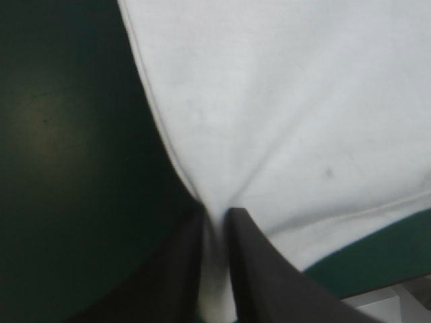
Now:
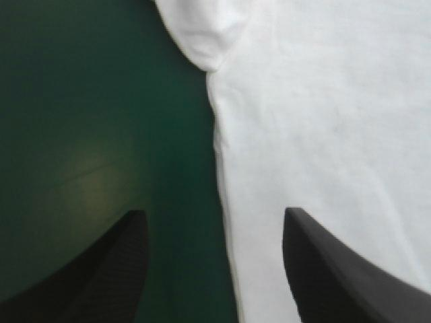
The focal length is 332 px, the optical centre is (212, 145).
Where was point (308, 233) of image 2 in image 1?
on the gripper
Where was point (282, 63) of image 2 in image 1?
out of view
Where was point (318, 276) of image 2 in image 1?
on the gripper
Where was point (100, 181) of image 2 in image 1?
out of view
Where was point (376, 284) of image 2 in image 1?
on the gripper
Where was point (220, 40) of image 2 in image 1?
out of view
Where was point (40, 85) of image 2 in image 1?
out of view
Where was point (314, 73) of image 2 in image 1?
out of view
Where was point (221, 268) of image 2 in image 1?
out of view
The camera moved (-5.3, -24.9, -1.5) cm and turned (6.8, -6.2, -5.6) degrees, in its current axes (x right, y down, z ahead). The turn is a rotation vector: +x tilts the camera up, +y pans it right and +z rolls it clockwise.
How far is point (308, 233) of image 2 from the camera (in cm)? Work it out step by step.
In image 1: it moves with the camera, so can't triangulate
Estimated depth ≈ 9.4 cm
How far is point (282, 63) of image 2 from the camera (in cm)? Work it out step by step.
In image 1: out of view, so can't triangulate
Estimated depth ≈ 15.9 cm
